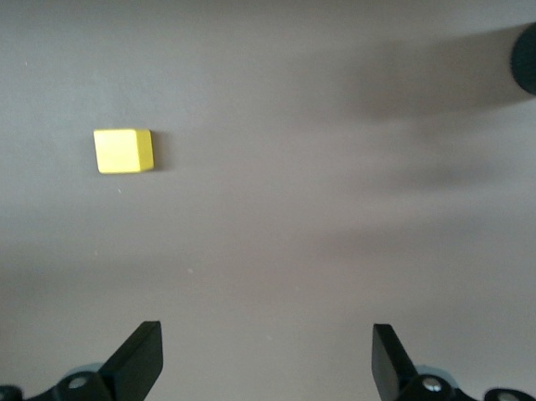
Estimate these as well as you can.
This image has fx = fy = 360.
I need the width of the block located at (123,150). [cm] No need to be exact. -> approx. 7 cm
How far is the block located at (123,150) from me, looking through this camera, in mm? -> approx. 414 mm
